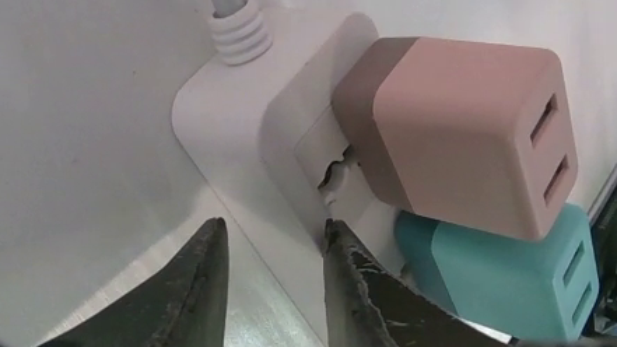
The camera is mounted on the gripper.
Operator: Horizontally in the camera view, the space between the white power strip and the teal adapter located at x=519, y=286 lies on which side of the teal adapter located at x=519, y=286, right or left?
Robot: left
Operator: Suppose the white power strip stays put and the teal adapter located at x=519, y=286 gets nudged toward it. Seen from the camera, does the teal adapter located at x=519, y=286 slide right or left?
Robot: left
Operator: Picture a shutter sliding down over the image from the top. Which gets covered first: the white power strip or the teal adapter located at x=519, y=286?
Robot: the white power strip
